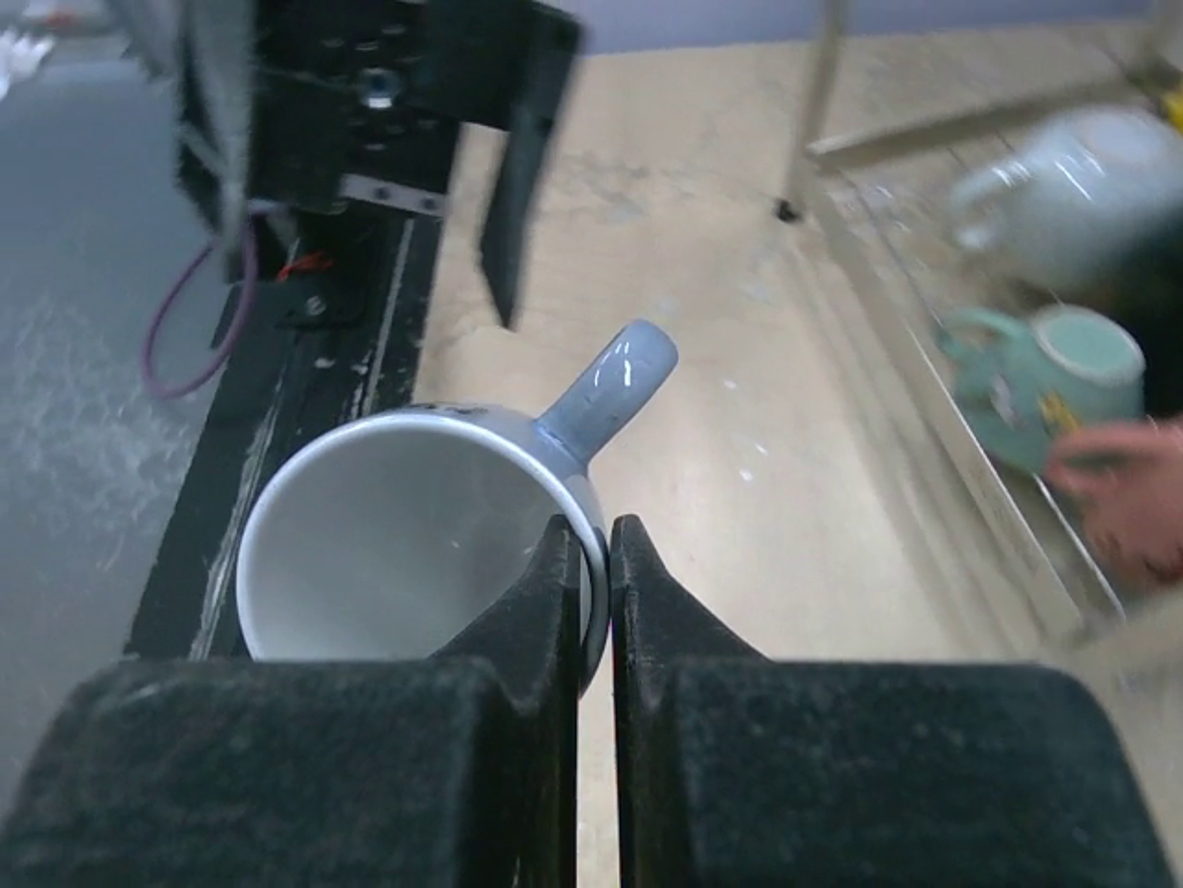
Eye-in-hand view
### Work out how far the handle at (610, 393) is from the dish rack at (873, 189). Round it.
54 centimeters.

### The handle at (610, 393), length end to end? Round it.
3 centimeters.

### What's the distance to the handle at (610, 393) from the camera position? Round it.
14 centimeters.

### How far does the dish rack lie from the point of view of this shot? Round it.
59 centimeters.

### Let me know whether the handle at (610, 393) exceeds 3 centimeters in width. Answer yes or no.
No.

